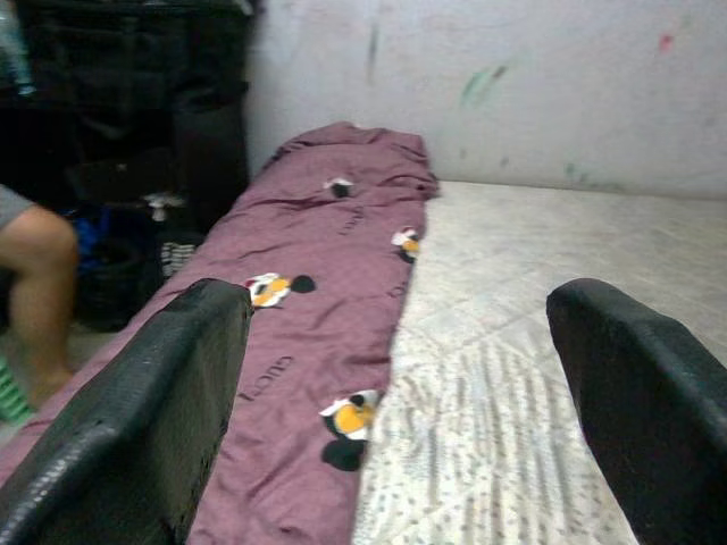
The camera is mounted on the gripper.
Depth-wise, the surface at (259, 414) or the surface at (245, 303): which comes first? Answer in JSON.
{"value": "surface at (245, 303)"}

Does the camera see the surface at (692, 23) from a shorter distance than the surface at (394, 513)? Answer in JSON.
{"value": false}

How far is the surface at (32, 329) from where the picture was taken in meters? Answer in JSON.
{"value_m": 0.933}

Give the depth of the surface at (582, 367) relative to the camera. Give it in meters. Answer in JSON.
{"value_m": 0.090}

Give the depth of the surface at (264, 268) relative to the camera. Give it in meters. Answer in JSON.
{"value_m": 0.853}

